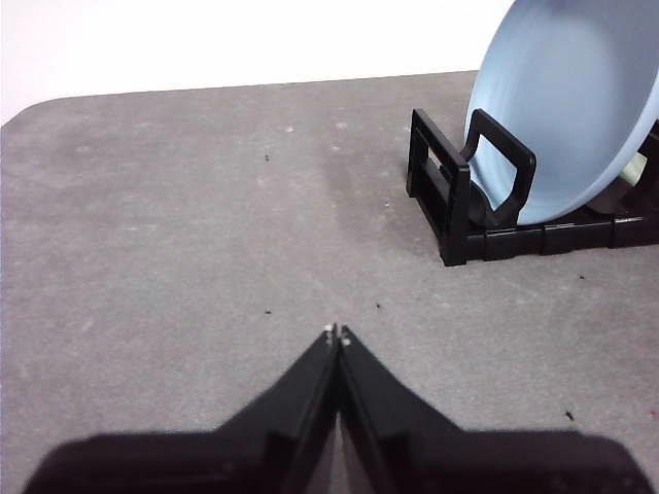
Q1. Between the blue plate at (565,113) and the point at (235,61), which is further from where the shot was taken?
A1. The point at (235,61)

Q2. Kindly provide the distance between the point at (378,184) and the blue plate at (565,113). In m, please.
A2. ~0.166 m

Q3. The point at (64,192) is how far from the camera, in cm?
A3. ~44.4 cm

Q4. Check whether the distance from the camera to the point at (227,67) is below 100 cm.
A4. Yep

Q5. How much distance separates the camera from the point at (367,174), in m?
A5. ~0.457 m

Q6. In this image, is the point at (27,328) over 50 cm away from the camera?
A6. Nope

